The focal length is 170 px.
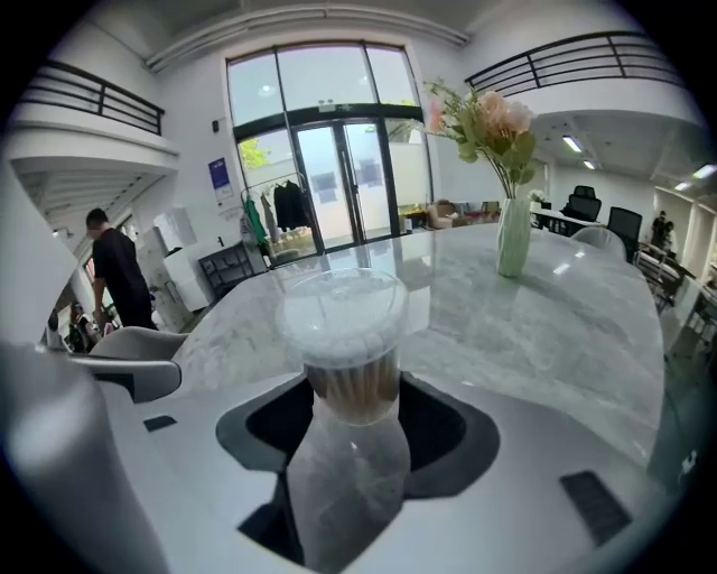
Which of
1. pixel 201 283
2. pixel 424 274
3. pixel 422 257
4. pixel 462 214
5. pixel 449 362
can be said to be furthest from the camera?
pixel 462 214

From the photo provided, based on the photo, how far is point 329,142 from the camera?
7.633 ft

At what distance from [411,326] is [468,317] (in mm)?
70

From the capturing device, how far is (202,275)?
2141mm

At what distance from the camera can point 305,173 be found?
244.4 centimetres

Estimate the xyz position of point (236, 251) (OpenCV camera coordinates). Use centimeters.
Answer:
(-184.6, -62.2, 223.4)

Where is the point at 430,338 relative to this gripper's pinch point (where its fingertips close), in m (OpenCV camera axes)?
(0.083, -0.005, 0.059)

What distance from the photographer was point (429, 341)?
0.162 m

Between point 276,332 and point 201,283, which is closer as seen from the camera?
point 276,332

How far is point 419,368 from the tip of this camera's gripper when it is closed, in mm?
71

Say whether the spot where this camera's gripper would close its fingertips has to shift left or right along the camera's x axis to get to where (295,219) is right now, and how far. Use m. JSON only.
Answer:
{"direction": "left", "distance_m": 0.937}

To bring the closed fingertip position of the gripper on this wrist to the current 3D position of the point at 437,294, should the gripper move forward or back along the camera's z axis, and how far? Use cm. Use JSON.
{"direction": "forward", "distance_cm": 12.4}

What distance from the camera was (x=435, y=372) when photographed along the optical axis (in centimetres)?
13.0

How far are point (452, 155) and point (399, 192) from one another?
4.514 feet

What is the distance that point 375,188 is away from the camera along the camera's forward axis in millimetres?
2829

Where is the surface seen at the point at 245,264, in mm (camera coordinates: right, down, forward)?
(-1833, -464, 2466)

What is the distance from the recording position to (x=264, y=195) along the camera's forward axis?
223.4 centimetres

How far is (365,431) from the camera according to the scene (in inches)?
3.98

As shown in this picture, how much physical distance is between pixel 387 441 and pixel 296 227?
2.753 meters

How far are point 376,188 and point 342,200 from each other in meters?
0.684

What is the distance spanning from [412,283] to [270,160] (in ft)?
10.764

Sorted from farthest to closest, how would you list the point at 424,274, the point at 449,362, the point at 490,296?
the point at 424,274
the point at 490,296
the point at 449,362

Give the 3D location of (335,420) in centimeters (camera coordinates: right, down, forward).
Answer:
(-1.7, 9.9, 11.1)

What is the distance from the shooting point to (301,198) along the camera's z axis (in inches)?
87.80

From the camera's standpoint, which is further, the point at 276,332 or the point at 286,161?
the point at 286,161

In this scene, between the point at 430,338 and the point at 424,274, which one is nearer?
the point at 430,338

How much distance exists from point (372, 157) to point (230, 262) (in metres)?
3.043
